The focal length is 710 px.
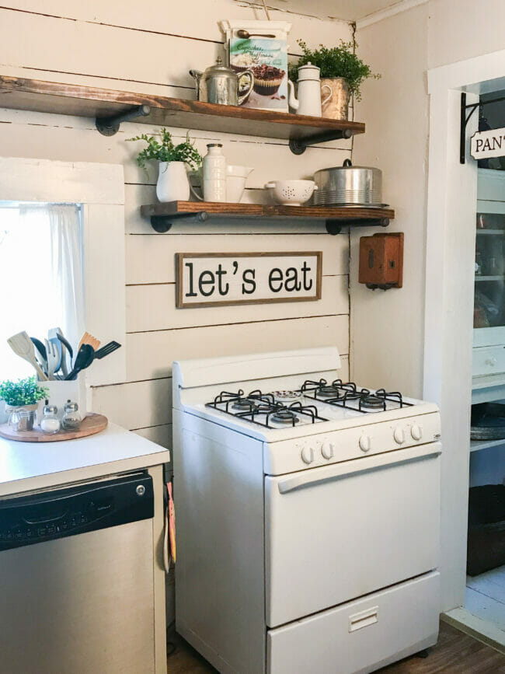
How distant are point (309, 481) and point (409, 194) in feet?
4.30

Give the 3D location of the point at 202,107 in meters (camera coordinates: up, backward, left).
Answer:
(0.76, -2.37, 0.17)

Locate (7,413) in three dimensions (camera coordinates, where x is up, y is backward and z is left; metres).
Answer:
(-0.25, -2.31, 0.79)

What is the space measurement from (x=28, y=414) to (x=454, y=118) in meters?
1.86

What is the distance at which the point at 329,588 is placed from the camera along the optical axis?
2.29 metres

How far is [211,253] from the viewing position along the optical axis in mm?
2730

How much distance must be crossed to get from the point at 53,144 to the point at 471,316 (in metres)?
1.71

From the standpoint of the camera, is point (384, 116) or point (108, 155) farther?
point (384, 116)

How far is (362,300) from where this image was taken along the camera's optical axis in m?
3.13

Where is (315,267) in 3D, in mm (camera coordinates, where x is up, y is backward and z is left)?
(298, -3037, -266)

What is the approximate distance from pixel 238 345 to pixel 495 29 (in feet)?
4.83

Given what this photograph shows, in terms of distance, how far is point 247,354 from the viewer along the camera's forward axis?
2844 millimetres

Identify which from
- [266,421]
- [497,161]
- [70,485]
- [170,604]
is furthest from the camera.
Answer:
[497,161]

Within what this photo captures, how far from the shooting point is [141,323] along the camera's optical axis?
103 inches

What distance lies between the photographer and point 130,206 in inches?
100.0

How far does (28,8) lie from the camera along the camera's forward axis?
89.4 inches

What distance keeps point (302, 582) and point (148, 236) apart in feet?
4.27

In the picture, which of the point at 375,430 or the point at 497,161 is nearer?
the point at 375,430

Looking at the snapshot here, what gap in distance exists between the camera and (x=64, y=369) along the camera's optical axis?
90.5 inches

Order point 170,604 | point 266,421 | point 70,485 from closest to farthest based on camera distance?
point 70,485 → point 266,421 → point 170,604

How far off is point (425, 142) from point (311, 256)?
64 cm

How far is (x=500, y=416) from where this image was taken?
3412 millimetres
